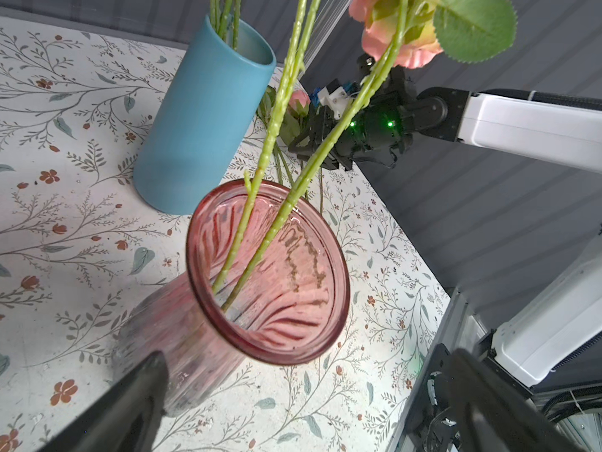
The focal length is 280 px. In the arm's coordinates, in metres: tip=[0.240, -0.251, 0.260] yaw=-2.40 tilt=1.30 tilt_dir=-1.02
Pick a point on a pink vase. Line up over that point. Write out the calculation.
Pink vase: pixel (302, 307)
Going straight down, the gripper lands at: (142, 444)
Gap right in the image ≈ 0.035 m
Gap up in the image ≈ 0.050 m
Image right, in the arm's axes = (cos(yaw), sin(yaw)) = (cos(-2.40), sin(-2.40)) = (-0.737, -0.675)
Image up, in the arm's axes = (-sin(yaw), cos(yaw)) = (0.675, -0.737)
Move = gap right * image right + gap up * image up = 0.035 * (-0.737, -0.675) + 0.050 * (0.675, -0.737) = (0.008, -0.060) m
New position = tip + move = (0.240, -0.251) + (0.008, -0.060) = (0.248, -0.311) m
Length of the move = sqrt(0.008^2 + (-0.060)^2) = 0.061 m
Lined up before the move (within 0.02 m)? 0.061 >= 0.02, so no
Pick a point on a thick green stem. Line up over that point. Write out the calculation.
Thick green stem: pixel (376, 78)
Going straight down, the gripper lands at: (142, 444)
Gap right in the image ≈ 0.011 m
Gap up in the image ≈ 0.126 m
Image right, in the arm's axes = (cos(yaw), sin(yaw)) = (cos(-2.40), sin(-2.40)) = (-0.737, -0.675)
Image up, in the arm's axes = (-sin(yaw), cos(yaw)) = (0.675, -0.737)
Move = gap right * image right + gap up * image up = 0.011 * (-0.737, -0.675) + 0.126 * (0.675, -0.737) = (0.077, -0.100) m
New position = tip + move = (0.240, -0.251) + (0.077, -0.100) = (0.317, -0.351) m
Length of the move = sqrt(0.077^2 + (-0.100)^2) = 0.126 m
Lined up before the move (within 0.02 m)? 0.126 >= 0.02, so no
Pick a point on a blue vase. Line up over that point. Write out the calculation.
Blue vase: pixel (206, 111)
Going straight down, the gripper lands at: (142, 444)
Gap right in the image ≈ -0.059 m, after correcting for the viewing angle (in raw pixels, the point is right of the landing spot)
Gap up in the image ≈ 0.213 m
Image right, in the arm's axes = (cos(yaw), sin(yaw)) = (cos(-2.40), sin(-2.40)) = (-0.737, -0.675)
Image up, in the arm's axes = (-sin(yaw), cos(yaw)) = (0.675, -0.737)
Move = gap right * image right + gap up * image up = -0.059 * (-0.737, -0.675) + 0.213 * (0.675, -0.737) = (0.187, -0.117) m
New position = tip + move = (0.240, -0.251) + (0.187, -0.117) = (0.427, -0.368) m
Length of the move = sqrt(0.187^2 + (-0.117)^2) = 0.221 m
Lined up before the move (within 0.02 m)? 0.221 >= 0.02, so no
